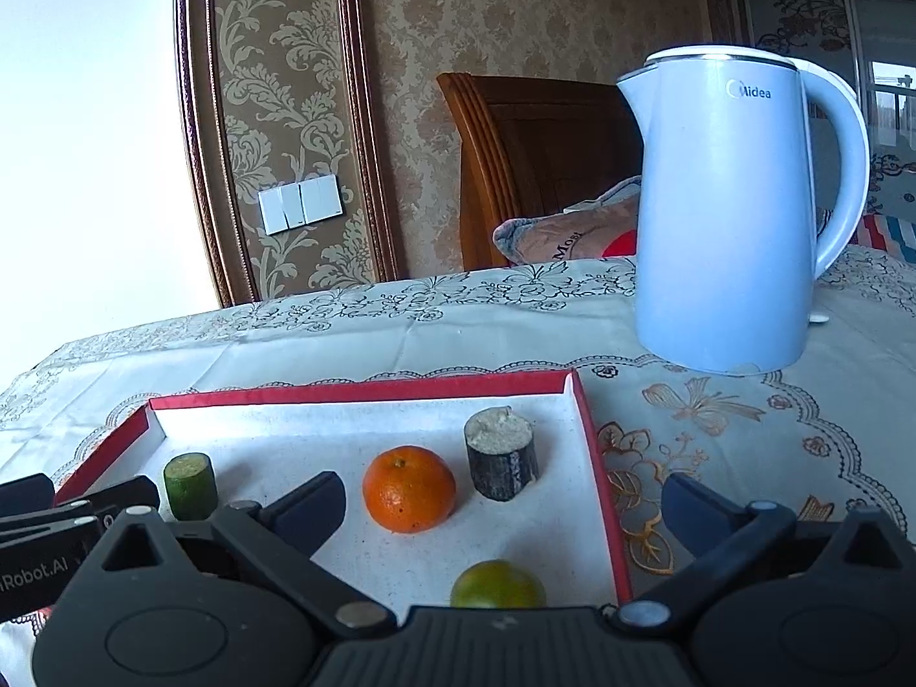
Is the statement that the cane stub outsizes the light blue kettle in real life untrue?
yes

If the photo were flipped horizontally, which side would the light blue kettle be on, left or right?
left

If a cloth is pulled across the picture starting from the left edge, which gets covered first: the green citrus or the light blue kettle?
the green citrus

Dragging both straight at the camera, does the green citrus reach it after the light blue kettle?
no

